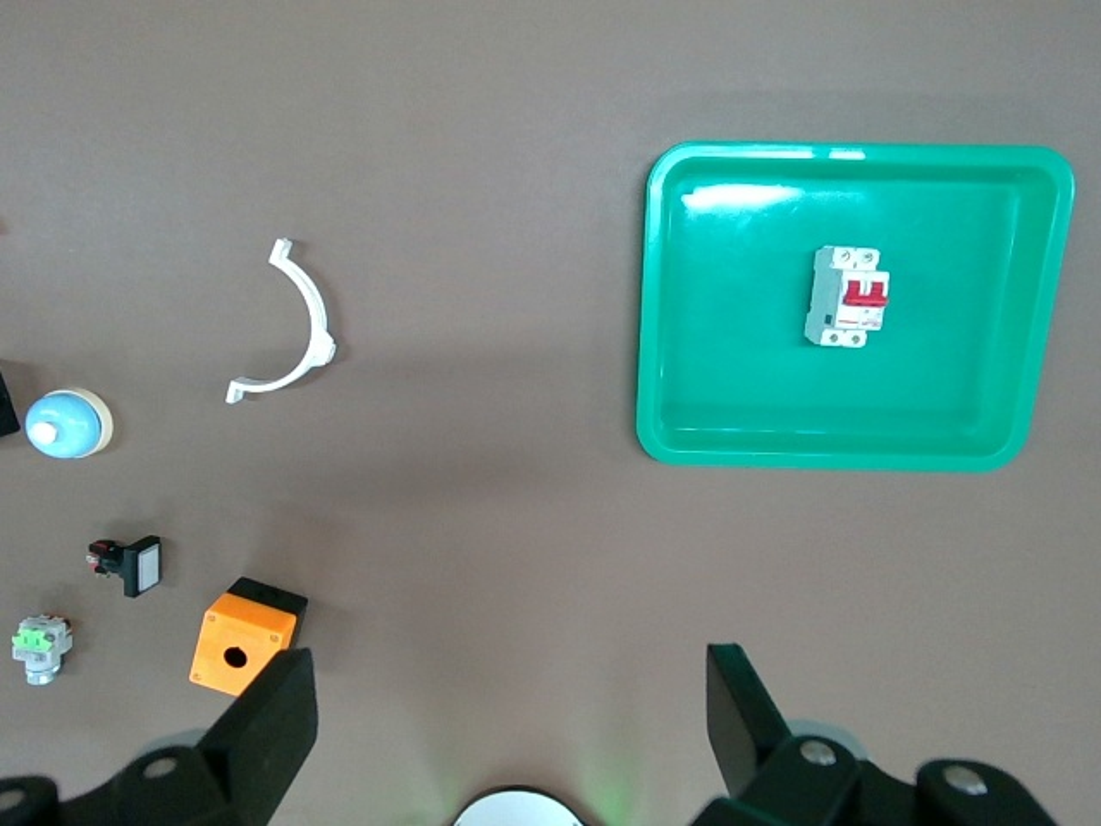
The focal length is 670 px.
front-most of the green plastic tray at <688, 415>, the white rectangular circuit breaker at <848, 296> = white rectangular circuit breaker
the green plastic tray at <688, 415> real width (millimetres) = 331
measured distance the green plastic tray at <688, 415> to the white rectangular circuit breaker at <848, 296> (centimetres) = 16.5
